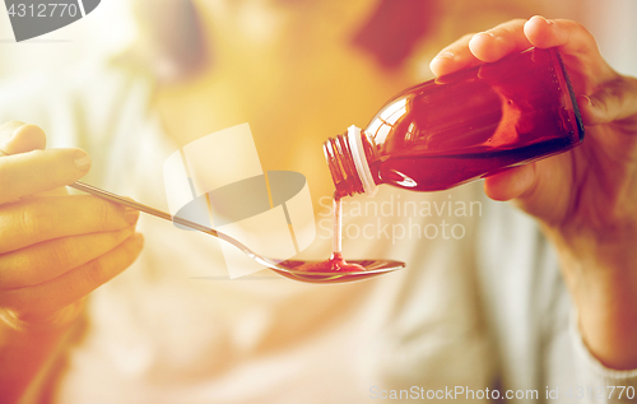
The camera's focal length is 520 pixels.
<question>Seen from the camera, which is farther off, the glass bottle at (461, 128) or the spoon handle at (171, 219)?</question>
<answer>the spoon handle</answer>
<question>What's the distance to the surface at (593, 156) from the camera position?</question>
<answer>28.6 cm</answer>
<question>Please tell me the depth of the bottle neck as seen from the camera.</question>
<answer>21.6 cm</answer>
<question>Is the surface at (168, 124) nearer the camera than the surface at (604, 91) is?</question>
<answer>no</answer>
<question>So how far is the bottle neck at (349, 163) from the glass bottle at (461, 128)?</question>
<answer>4.7 cm</answer>
<question>How far off is the surface at (454, 250) from whoever took this picture?</question>
<answer>30.2 cm</answer>
<question>If I drew a straight line from the spoon handle at (171, 219) to the surface at (593, 156), how long would it be?</question>
<answer>23.2 cm</answer>
